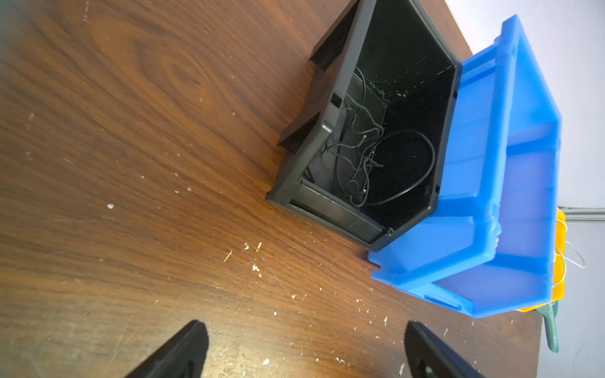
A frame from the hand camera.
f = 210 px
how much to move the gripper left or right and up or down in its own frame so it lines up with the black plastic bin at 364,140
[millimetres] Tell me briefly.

The gripper should go 71 millimetres right and 40 millimetres up.

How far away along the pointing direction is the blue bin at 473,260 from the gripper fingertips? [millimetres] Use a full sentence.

Counting only the direction the gripper points, the blue bin at 473,260 is ahead of the jaw tips by 54 millimetres.

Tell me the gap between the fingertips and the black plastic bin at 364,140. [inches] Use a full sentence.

From the fingertips, the distance to the black plastic bin at 364,140 comes to 8.0 inches.

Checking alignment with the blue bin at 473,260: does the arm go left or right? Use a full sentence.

Relative to my fingers, the blue bin at 473,260 is on my right.

